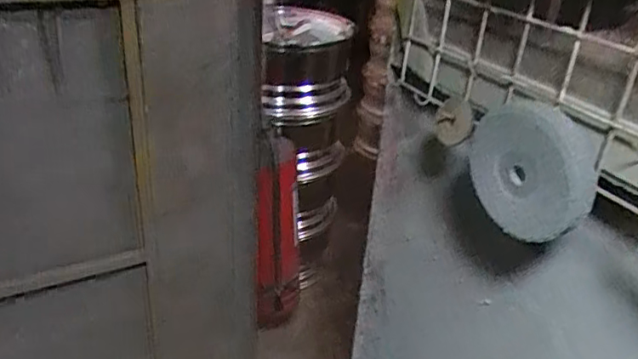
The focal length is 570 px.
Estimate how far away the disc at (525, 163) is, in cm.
52.5
